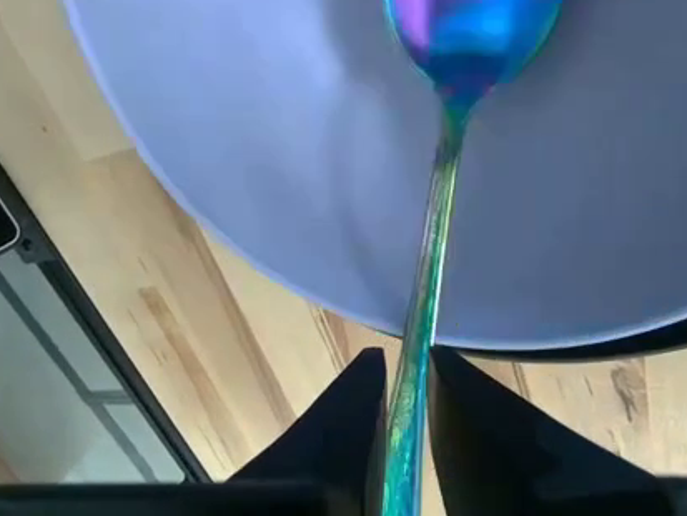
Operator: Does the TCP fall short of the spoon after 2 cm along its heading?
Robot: Yes.
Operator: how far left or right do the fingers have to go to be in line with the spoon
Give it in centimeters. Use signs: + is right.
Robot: 1.7
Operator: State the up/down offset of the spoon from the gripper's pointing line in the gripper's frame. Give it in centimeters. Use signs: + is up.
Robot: 6.8
